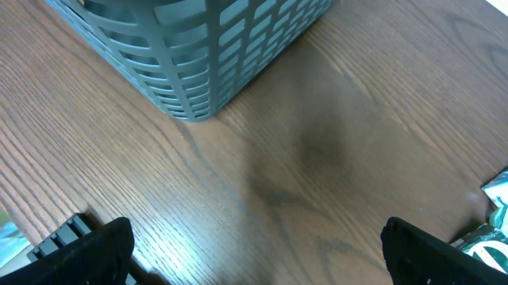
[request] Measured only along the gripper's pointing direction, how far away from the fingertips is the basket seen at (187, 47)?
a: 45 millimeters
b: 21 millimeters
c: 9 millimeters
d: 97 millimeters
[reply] d: 97 millimeters
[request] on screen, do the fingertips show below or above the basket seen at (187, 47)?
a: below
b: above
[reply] a: below
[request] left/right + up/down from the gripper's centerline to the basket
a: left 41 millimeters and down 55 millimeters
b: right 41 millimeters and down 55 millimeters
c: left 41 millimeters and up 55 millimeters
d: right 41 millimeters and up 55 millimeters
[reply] c: left 41 millimeters and up 55 millimeters
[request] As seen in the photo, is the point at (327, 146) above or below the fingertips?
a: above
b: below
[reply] a: above
